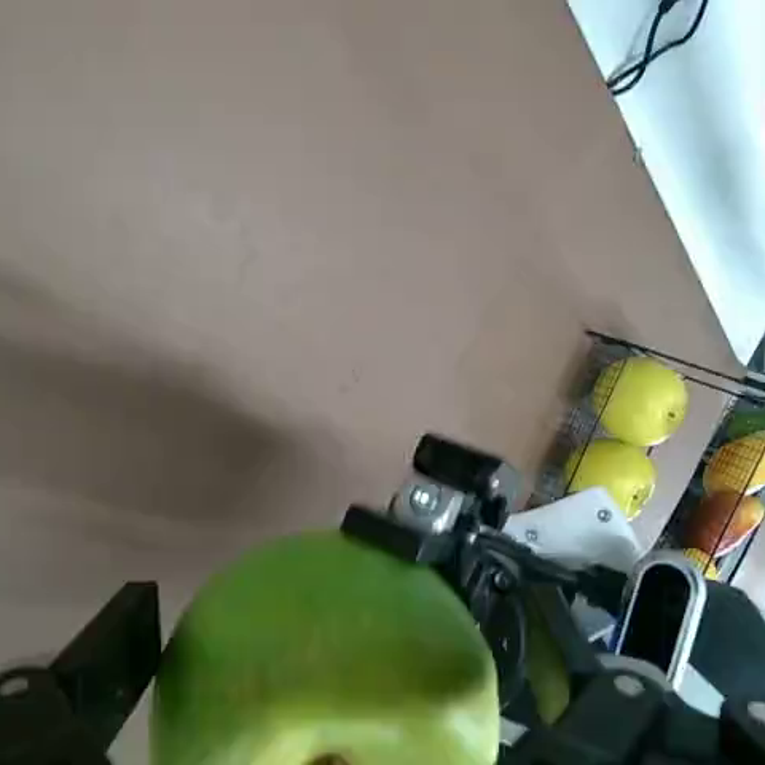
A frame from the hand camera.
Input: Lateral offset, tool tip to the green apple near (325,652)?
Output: Left: 0.2 centimetres
